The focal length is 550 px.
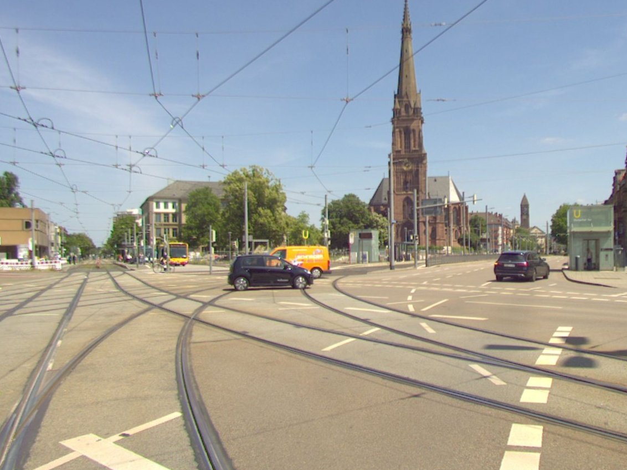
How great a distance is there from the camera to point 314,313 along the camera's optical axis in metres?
13.3

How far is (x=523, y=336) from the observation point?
874 centimetres

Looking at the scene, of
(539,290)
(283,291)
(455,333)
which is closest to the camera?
(455,333)

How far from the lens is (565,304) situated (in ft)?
43.3

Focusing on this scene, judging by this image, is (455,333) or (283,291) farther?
(283,291)

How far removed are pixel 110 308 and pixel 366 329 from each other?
28.7 ft

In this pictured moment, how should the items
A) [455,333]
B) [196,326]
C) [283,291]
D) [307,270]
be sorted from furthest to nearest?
1. [307,270]
2. [283,291]
3. [196,326]
4. [455,333]

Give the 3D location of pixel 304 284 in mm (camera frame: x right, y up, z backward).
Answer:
(-326, -2223, -25783)

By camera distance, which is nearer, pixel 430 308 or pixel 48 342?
pixel 48 342

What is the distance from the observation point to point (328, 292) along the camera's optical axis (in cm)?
2012

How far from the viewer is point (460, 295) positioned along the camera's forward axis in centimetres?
1643

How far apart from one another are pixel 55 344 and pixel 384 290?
40.2ft

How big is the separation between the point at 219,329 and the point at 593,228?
102ft

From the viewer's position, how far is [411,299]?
52.4ft

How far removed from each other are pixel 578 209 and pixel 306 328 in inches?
1190

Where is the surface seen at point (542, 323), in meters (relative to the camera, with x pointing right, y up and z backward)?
(4.39, -1.66, -10.09)

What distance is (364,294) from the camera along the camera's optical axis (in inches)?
733

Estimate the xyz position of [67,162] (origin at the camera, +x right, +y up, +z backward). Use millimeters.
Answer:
(-10754, 3116, -26454)

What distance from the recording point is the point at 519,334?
9.16 metres

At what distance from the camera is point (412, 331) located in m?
9.75

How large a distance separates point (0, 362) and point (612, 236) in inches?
1383

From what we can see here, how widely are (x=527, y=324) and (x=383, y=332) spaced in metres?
2.84

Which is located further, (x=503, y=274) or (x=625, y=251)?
(x=625, y=251)
